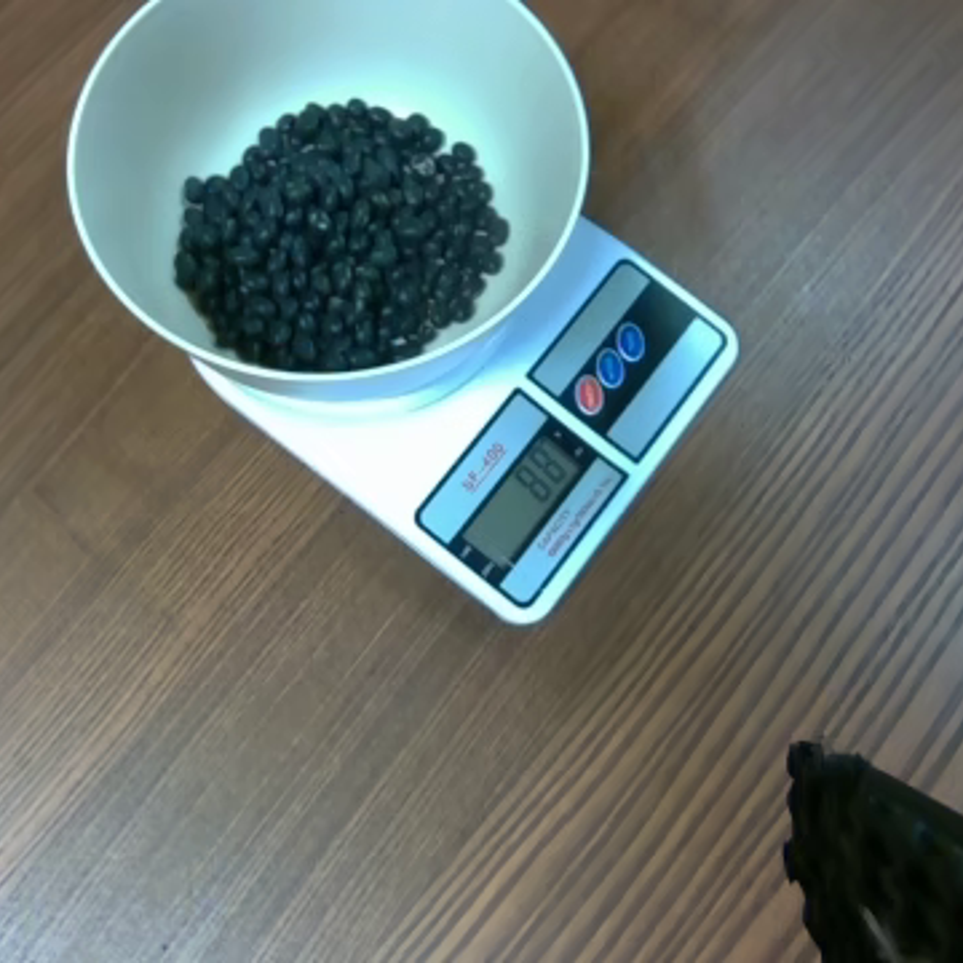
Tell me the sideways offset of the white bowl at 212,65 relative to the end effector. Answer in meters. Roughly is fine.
Something like 0.07 meters to the left.

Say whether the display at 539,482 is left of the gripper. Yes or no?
no

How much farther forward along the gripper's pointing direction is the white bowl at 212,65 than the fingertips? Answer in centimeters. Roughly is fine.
About 29 centimeters, forward only.

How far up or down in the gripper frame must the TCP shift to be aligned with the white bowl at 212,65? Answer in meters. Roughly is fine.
It's 0.07 meters up.

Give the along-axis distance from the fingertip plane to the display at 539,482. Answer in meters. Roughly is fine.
It's 0.23 meters.

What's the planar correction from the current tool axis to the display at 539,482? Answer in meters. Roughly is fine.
Shift 0.05 meters to the right and 0.07 meters down.

